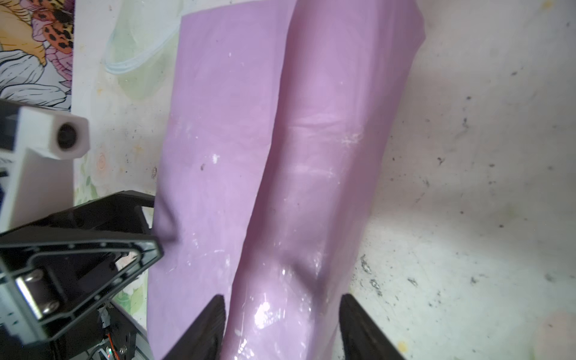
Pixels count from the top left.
- If you measured straight from the spot at 258,248 to the spot at 226,57 with a ruler, what would you get? Measure in cm.
- 11 cm
- Which is closer: the spot at 226,57, the spot at 382,197?
- The spot at 226,57
- What distance is the spot at 250,23 from the camera at? Measure in cm.
- 12 cm
- How distant is the spot at 250,23 from the spot at 281,50? Measure in cm.
- 3 cm
- What depth would a depth sensor at the camera report for the spot at 296,63? Measure in cm.
- 10 cm
